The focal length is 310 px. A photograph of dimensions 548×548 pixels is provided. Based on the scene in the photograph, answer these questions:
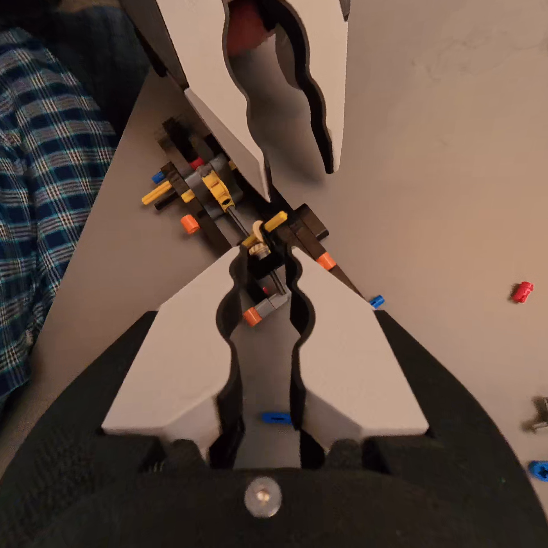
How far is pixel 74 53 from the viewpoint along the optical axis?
23.7cm

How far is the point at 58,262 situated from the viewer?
0.20 metres

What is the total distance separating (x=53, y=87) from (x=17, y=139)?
4.4 centimetres

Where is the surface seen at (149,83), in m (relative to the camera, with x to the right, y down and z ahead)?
(-0.086, -0.132, 0.220)

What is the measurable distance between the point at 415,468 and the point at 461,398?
0.072 ft

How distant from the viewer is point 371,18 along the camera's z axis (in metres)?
0.21

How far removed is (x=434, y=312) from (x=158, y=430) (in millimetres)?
150

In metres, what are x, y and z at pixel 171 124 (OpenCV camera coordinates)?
(-0.061, -0.088, 0.187)

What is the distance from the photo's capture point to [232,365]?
7.6 centimetres

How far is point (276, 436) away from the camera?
162 millimetres

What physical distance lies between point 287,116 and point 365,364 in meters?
0.17

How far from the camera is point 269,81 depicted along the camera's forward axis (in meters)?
0.21

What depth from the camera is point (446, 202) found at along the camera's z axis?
17.7 cm

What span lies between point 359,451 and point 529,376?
5.71 inches

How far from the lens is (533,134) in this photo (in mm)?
179

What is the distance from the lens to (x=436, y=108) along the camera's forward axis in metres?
0.19

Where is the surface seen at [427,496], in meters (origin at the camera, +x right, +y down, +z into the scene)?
(0.024, 0.035, 0.050)
